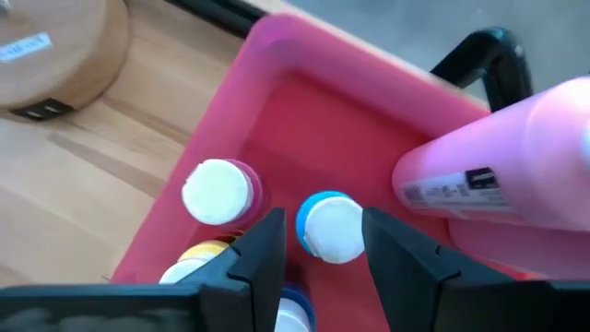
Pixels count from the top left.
Q1. What is the vector from the point where the gripper's fingertips close together to the tall pink bottle? Camera axes: x forward, y left, z up. Unit: metres.
A1. -0.004, -0.061, 0.016

